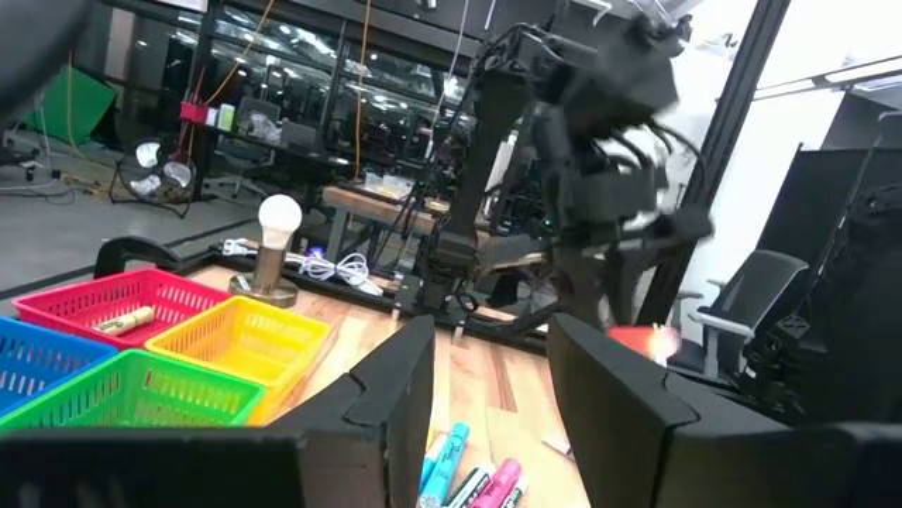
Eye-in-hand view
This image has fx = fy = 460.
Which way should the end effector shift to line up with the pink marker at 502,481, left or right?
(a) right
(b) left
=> (a) right
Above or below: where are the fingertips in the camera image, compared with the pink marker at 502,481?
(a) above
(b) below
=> (a) above
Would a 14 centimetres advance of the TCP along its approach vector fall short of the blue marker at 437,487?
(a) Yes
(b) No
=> (a) Yes
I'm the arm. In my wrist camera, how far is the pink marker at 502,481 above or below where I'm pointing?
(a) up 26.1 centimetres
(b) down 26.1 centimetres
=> (b) down 26.1 centimetres
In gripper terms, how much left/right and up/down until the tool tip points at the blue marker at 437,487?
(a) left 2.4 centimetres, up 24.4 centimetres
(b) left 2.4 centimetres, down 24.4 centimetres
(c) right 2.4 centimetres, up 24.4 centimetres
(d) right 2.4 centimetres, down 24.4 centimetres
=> (b) left 2.4 centimetres, down 24.4 centimetres
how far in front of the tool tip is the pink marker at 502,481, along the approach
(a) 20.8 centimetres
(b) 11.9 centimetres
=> (a) 20.8 centimetres
